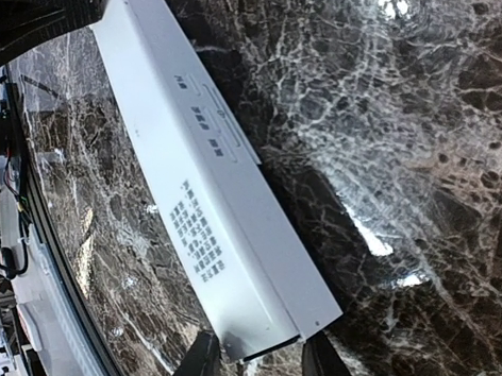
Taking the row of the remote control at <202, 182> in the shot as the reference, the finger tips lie below it.
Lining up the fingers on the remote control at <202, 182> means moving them 1.6 cm to the left and 4.2 cm up.
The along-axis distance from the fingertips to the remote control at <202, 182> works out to 2.0 cm.
